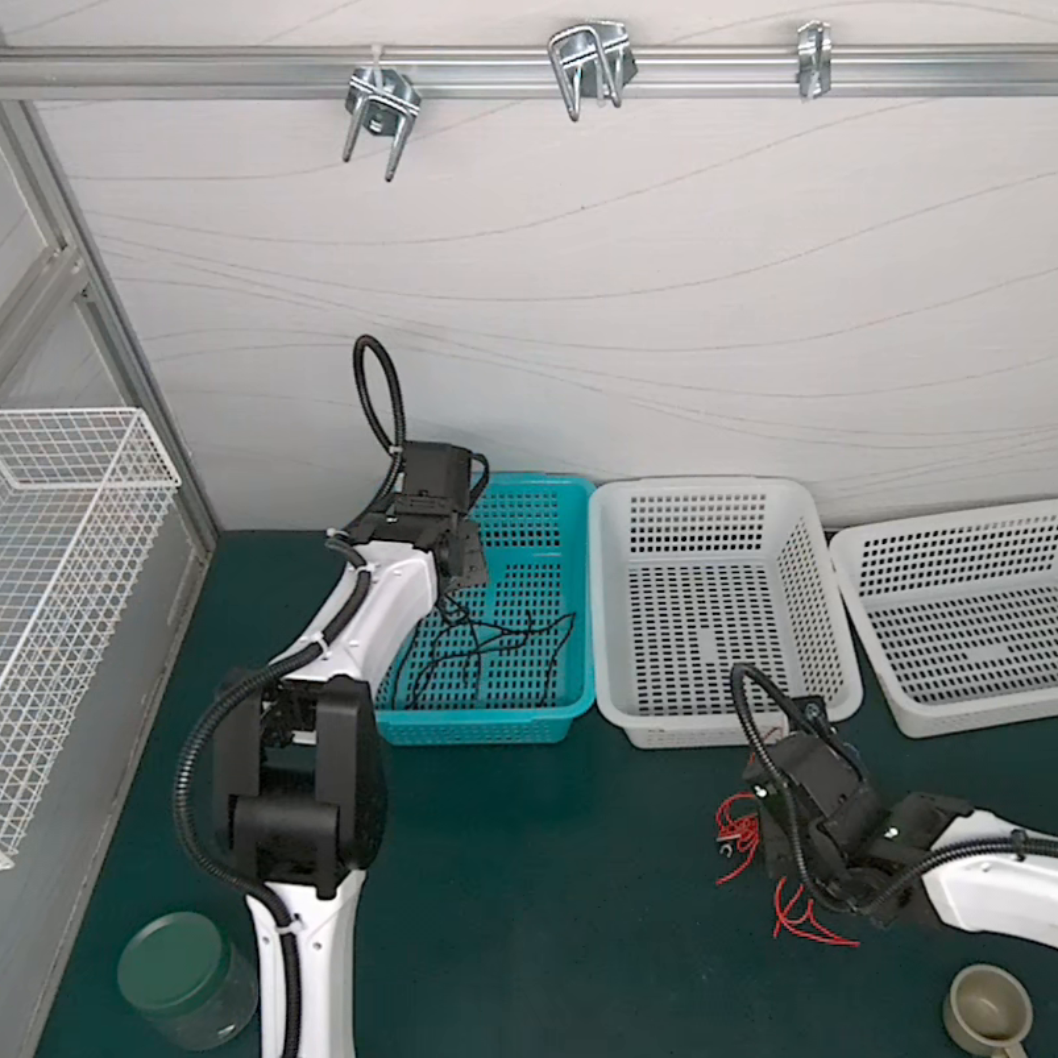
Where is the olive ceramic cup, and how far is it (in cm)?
(988, 1009), 85.5 cm
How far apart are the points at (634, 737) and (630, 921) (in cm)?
19.0
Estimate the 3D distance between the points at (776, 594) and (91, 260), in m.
0.815
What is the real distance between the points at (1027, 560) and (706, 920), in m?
0.539
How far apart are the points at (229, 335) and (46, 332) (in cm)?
20.9
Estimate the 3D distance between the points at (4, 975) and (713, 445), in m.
0.910
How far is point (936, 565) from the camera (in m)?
1.066
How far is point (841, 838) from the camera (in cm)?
68.1
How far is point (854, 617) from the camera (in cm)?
103.2
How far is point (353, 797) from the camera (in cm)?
59.2
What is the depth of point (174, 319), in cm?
102.8
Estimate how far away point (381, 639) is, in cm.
66.4
